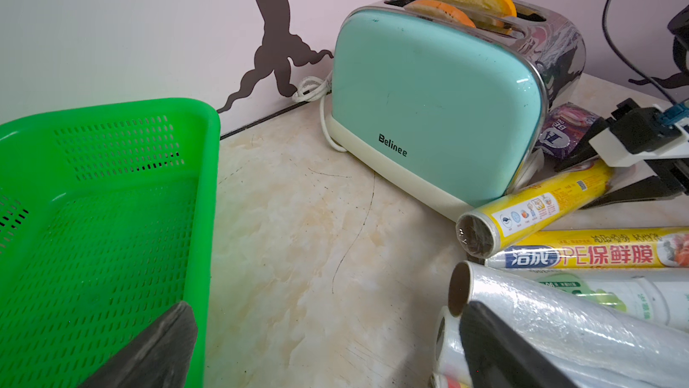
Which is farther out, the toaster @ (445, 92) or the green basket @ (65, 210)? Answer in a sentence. As for the toaster @ (445, 92) and the green basket @ (65, 210), the farther away is the green basket.
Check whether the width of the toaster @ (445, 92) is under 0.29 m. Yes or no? Yes
